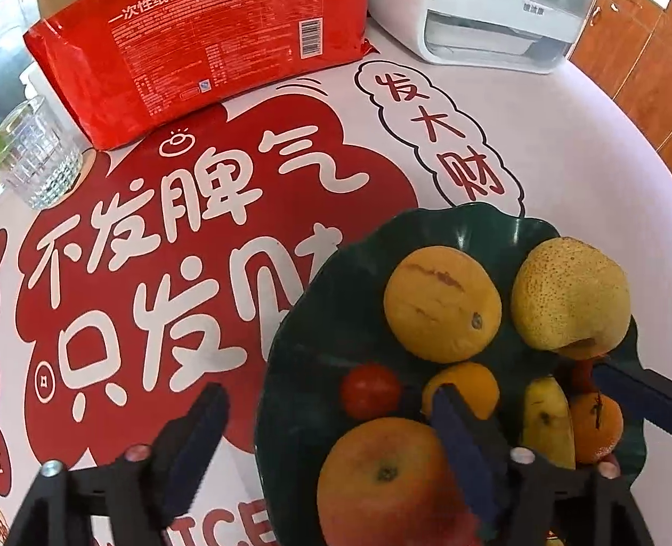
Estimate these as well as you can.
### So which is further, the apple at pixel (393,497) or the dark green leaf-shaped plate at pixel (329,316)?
the dark green leaf-shaped plate

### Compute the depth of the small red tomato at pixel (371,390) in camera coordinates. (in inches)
around 5.3 inches

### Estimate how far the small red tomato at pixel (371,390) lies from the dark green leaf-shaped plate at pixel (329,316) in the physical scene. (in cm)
around 4.0 centimetres

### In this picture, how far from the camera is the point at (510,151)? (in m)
around 0.239 metres

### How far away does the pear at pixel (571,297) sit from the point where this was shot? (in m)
around 0.117 metres

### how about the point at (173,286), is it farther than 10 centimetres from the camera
yes

